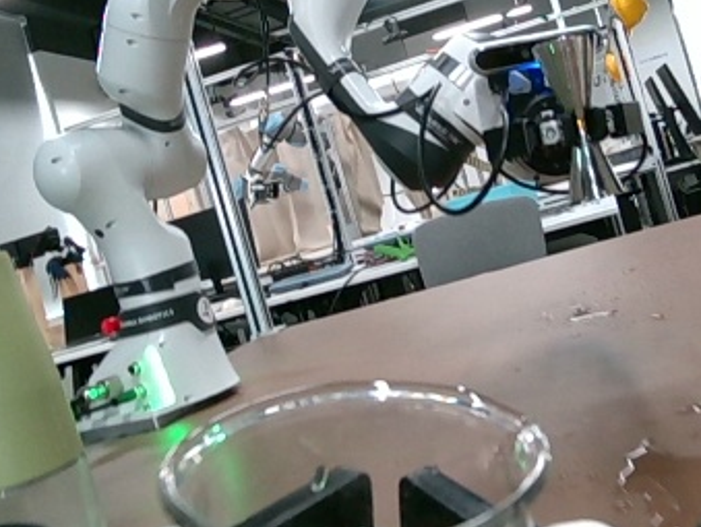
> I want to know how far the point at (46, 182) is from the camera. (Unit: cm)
about 103 centimeters
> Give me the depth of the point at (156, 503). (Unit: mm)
about 721 millimeters
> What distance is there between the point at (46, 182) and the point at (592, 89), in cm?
about 70 centimeters
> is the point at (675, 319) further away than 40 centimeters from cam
yep
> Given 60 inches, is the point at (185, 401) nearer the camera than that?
yep
